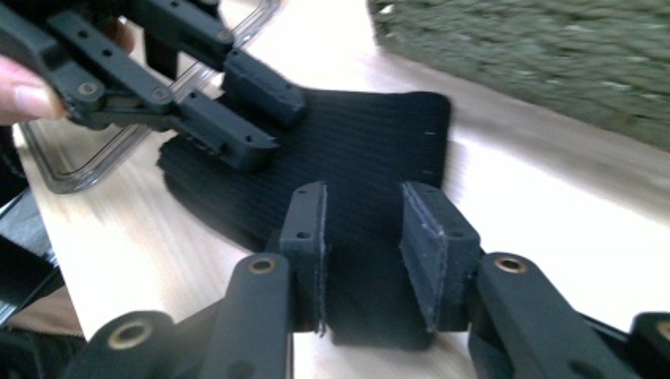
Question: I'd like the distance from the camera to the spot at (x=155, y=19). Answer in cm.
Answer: 15.3 cm

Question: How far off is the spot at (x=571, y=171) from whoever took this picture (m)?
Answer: 0.120 m

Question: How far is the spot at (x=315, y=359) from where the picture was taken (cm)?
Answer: 11.6 cm

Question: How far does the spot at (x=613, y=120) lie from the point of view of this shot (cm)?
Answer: 11.8 cm

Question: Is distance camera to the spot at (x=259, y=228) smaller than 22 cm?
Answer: yes

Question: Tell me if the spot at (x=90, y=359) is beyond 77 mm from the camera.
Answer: no

